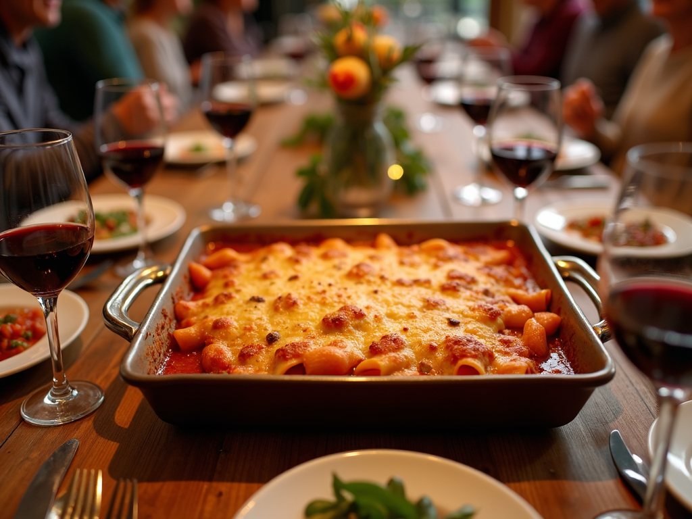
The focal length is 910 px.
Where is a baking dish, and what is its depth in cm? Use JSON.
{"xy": [363, 392], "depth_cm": 67.3}
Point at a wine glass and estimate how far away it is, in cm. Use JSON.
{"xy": [130, 146], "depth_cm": 93.8}
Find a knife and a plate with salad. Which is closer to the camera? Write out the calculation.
Knife: at (629, 465), depth ≈ 67.8 cm
Plate with salad: at (125, 221), depth ≈ 103.9 cm
Compare the depths: 67.8 < 103.9
Closer: knife
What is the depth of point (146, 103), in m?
0.912
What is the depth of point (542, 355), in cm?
74.5
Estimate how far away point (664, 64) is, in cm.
154.7
